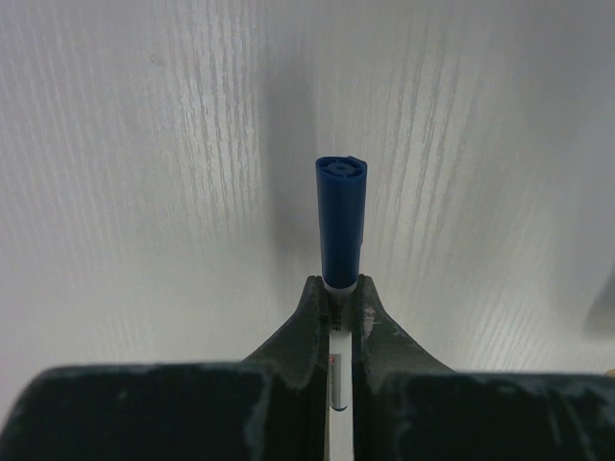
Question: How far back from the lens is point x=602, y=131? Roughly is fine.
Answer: 14 cm

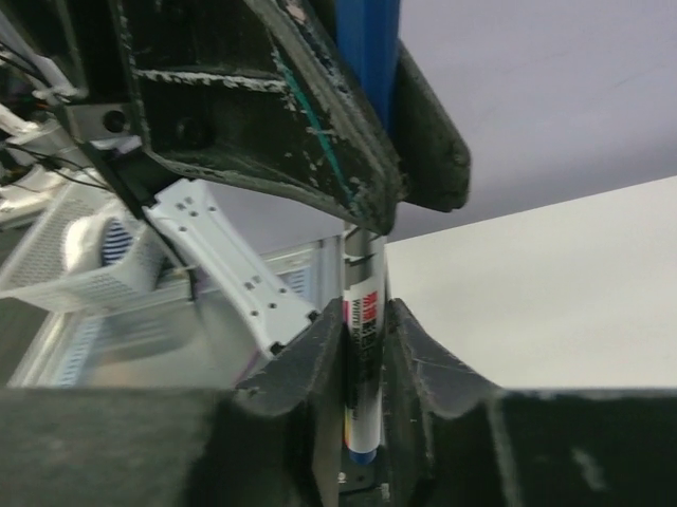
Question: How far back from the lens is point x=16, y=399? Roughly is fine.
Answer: 4 cm

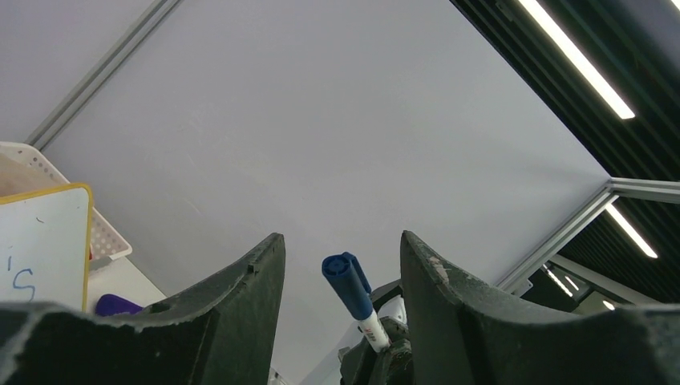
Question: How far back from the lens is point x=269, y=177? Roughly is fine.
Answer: 81 cm

